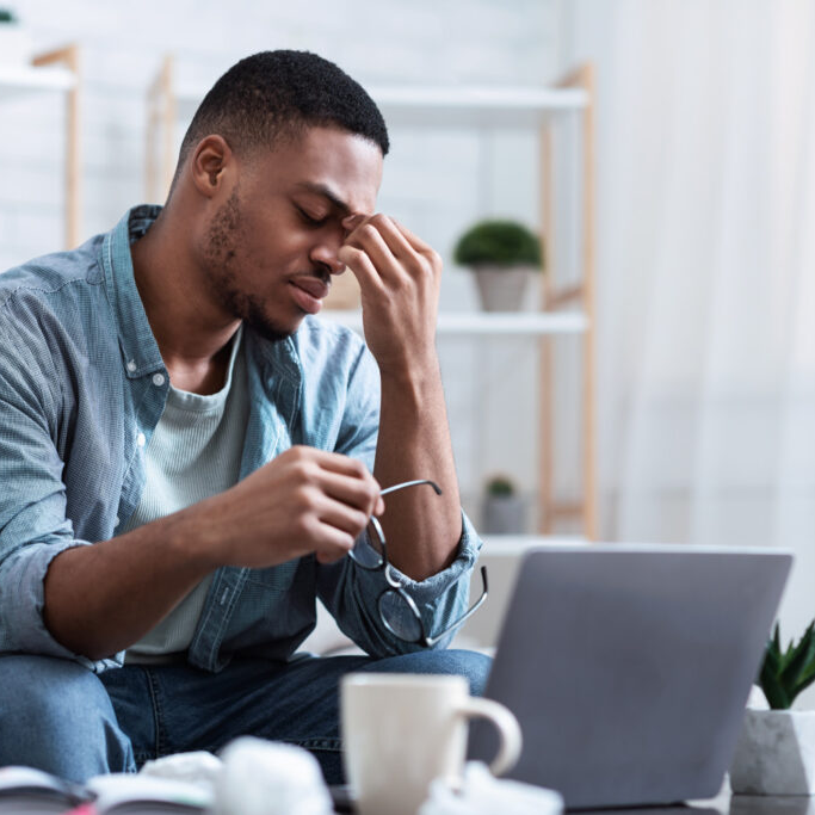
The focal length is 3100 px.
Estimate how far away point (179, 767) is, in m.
2.566
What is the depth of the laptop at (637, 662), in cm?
259.5
